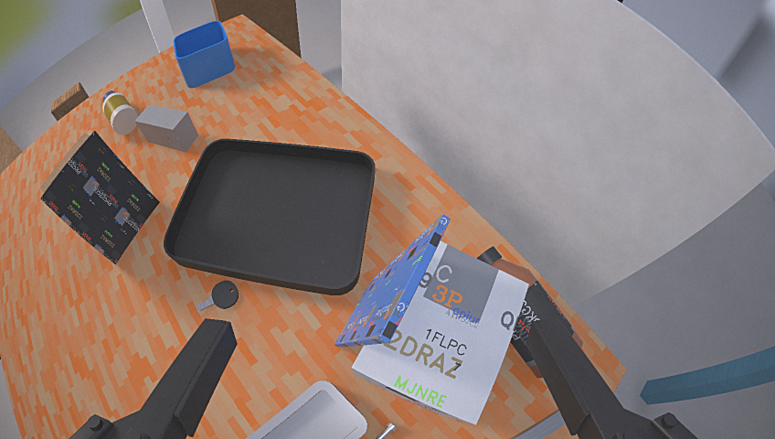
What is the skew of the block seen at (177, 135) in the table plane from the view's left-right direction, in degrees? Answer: Roughly 16 deg
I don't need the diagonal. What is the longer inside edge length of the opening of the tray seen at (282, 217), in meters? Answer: Roughly 0.206 metres
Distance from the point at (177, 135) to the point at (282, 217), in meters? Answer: Roughly 0.186 metres
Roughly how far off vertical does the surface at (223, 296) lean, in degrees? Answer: Roughly 90 deg
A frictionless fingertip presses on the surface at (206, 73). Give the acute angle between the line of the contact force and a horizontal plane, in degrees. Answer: Roughly 0 deg
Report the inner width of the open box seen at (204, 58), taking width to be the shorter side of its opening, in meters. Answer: Roughly 0.084 metres
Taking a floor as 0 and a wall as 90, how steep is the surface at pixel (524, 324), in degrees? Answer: Roughly 44 deg
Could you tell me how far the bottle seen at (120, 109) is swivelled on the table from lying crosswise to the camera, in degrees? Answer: Roughly 39 deg
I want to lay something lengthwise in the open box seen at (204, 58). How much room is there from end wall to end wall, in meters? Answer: Roughly 0.095 metres
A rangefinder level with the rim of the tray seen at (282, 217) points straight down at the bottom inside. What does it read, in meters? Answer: Roughly 0.019 metres
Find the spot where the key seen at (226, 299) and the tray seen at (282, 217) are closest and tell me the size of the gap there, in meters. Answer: Roughly 0.005 metres
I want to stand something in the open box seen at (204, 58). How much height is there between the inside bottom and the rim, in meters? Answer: Roughly 0.059 metres
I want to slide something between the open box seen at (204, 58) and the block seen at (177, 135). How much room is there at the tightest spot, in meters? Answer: Roughly 0.088 metres
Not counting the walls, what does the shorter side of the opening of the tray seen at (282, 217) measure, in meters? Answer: Roughly 0.155 metres
